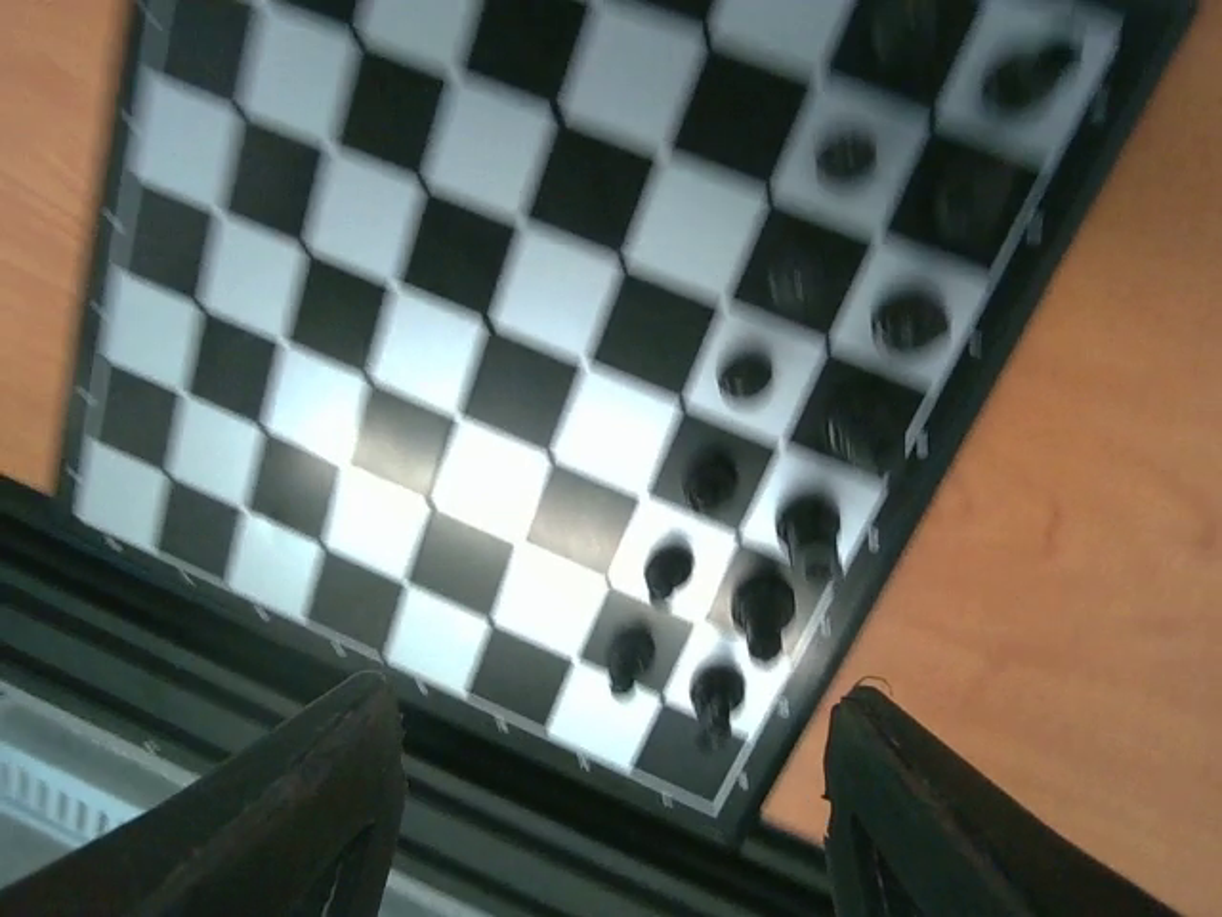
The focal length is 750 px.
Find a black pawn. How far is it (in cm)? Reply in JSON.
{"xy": [718, 688], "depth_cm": 24.0}
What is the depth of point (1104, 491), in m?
0.22
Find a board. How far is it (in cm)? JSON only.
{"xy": [541, 348], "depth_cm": 22.7}
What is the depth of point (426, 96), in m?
0.22
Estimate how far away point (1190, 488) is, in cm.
21.9
